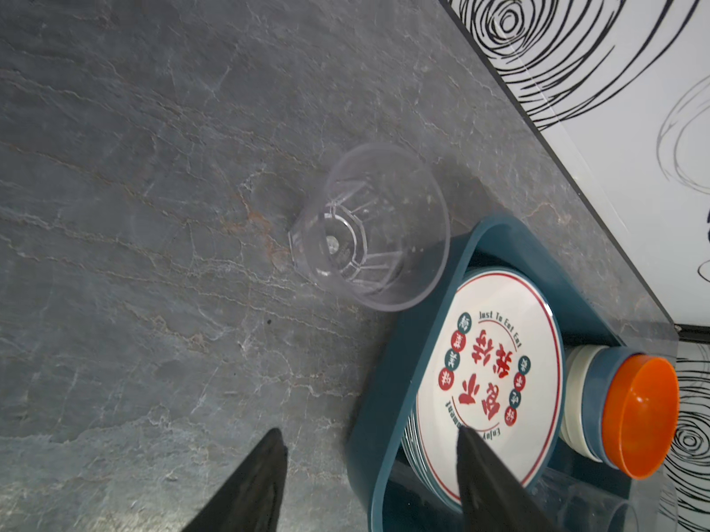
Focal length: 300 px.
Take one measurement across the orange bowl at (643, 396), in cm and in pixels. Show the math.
Actual size ≈ 11.1 cm
Edge pixels: (629, 476), (651, 356)
Size in the image = √((651 - 629)² + (476 - 356)²) = 122 px
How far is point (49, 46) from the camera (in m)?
0.160
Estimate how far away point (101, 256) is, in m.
0.167
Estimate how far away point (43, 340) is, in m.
0.155
